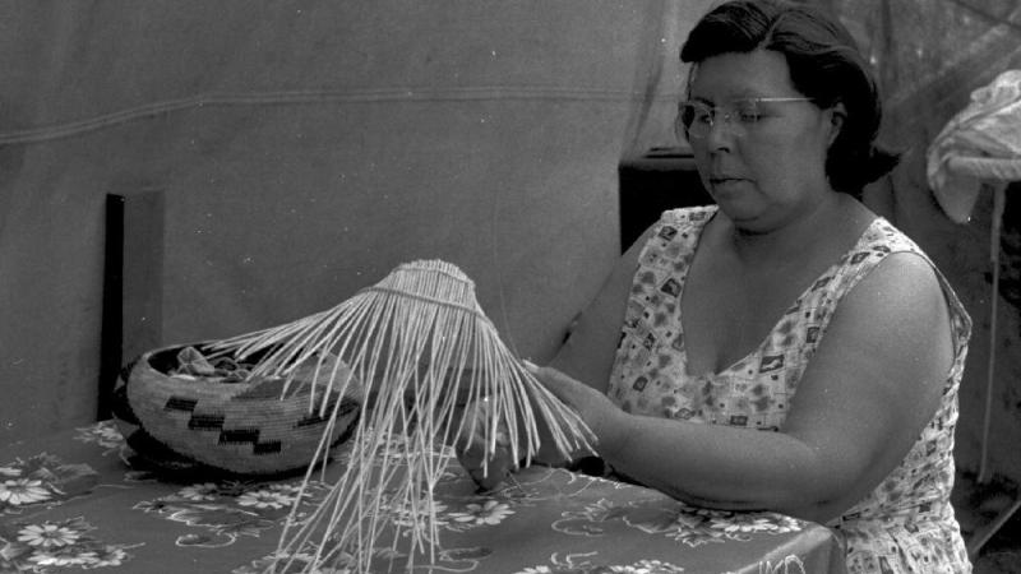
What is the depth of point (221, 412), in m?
2.413
